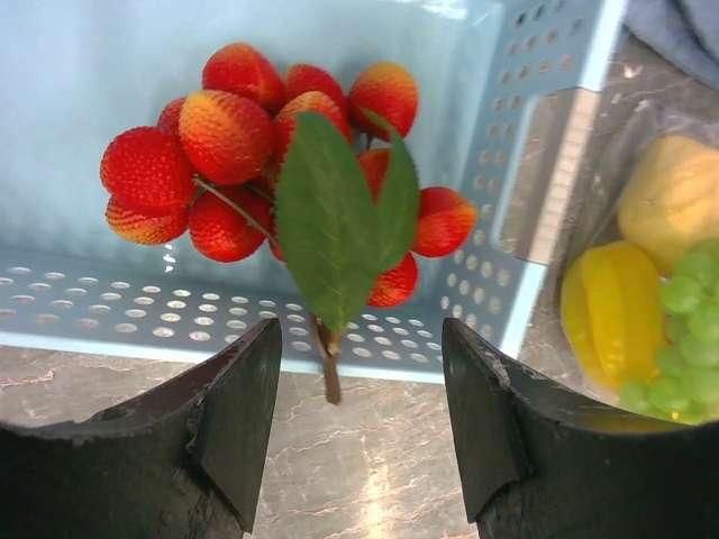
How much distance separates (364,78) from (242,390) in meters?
0.175

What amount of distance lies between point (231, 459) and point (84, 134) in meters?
0.201

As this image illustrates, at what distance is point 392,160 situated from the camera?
0.572 ft

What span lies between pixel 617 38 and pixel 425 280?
19.0 cm

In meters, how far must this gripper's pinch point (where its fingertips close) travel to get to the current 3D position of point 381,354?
0.068

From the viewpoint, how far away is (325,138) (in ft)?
0.501

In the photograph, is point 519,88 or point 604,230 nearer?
point 519,88

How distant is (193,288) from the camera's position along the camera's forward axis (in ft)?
0.788

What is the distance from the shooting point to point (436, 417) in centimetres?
31.5

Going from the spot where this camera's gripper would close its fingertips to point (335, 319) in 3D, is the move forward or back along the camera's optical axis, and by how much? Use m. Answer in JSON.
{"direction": "forward", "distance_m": 0.024}

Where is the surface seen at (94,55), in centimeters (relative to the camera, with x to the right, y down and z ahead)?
(-13.2, -10.4, 21.1)

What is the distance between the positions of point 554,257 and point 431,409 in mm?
137

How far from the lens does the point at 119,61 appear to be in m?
0.214

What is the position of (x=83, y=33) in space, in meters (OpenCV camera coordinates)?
(-0.135, -0.113, 0.208)

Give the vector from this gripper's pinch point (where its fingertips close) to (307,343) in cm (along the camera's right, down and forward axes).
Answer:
(-2.5, 1.6, 5.7)

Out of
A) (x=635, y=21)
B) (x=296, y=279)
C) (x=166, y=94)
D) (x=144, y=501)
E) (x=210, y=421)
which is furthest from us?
(x=635, y=21)

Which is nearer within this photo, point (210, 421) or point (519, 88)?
point (210, 421)

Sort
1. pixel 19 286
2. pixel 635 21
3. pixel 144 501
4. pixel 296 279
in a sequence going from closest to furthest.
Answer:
pixel 144 501
pixel 296 279
pixel 19 286
pixel 635 21

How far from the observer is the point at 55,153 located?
0.713 feet

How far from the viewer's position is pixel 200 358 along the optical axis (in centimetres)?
17.9

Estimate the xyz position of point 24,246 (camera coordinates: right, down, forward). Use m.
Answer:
(-0.177, -0.012, 0.224)

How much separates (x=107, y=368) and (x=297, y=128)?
19.5cm

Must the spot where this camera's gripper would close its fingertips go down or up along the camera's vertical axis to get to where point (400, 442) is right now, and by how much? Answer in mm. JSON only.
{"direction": "down", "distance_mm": 106}

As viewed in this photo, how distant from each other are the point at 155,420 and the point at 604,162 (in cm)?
31.3

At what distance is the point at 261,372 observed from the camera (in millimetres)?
117

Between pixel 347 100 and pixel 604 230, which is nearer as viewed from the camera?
pixel 347 100

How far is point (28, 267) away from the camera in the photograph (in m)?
0.211
